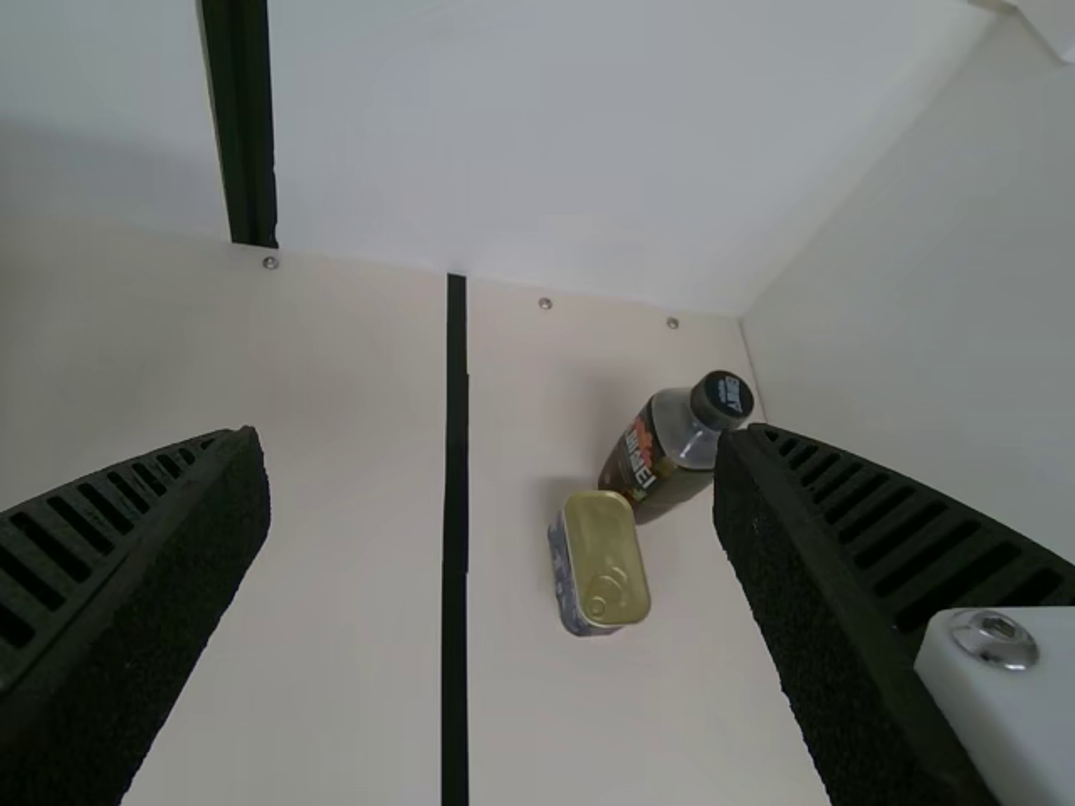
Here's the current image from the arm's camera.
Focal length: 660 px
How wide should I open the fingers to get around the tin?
0.066 m.

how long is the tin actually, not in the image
0.102 m.

